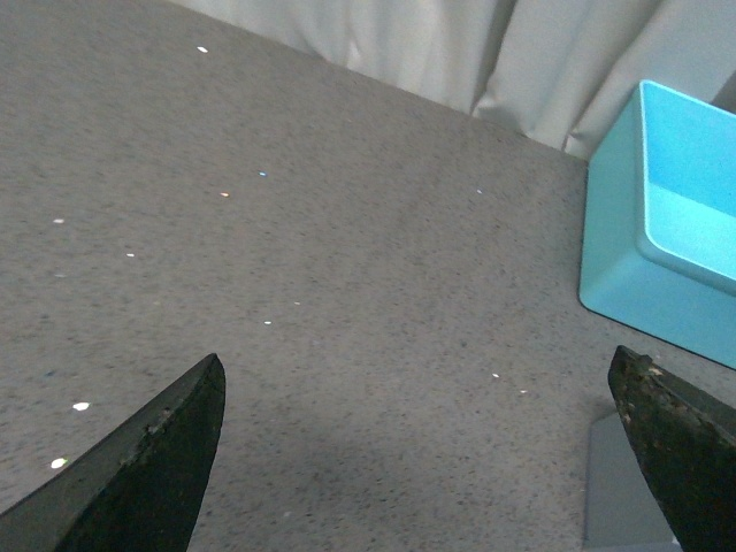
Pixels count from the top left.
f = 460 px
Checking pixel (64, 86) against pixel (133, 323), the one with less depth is pixel (133, 323).
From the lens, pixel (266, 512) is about 280 mm away.
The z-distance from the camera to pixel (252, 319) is 349 mm.
